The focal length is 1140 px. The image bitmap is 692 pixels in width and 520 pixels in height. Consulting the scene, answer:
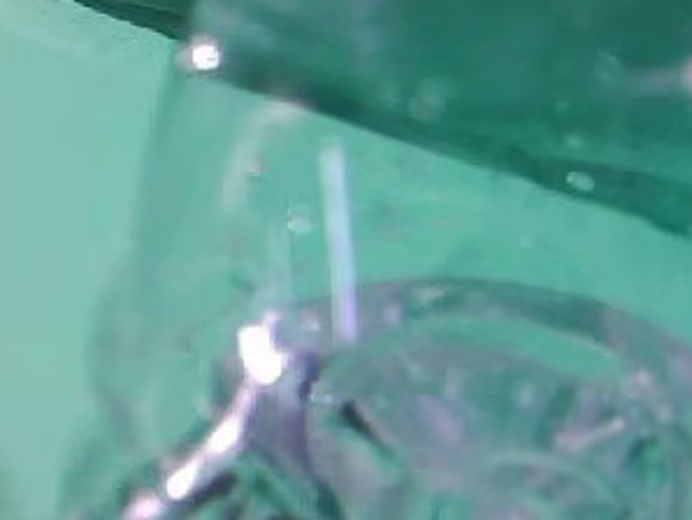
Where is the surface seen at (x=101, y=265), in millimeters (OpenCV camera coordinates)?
(-91, 3, 439)

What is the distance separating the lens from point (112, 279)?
1.414ft

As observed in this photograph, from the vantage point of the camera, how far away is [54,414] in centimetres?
37.3

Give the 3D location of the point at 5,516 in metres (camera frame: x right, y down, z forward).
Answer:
(-0.098, 0.075, 0.339)

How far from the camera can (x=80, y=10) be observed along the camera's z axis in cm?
62.2

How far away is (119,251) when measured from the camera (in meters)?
0.447

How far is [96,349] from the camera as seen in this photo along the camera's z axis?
39.9cm

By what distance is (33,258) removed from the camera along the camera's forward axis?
0.443m

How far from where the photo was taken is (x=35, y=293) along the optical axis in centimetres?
42.5

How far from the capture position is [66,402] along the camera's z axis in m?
0.379

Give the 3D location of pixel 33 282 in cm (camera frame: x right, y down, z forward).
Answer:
(-11.3, 0.8, 43.1)

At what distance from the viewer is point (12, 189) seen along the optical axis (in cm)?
48.2
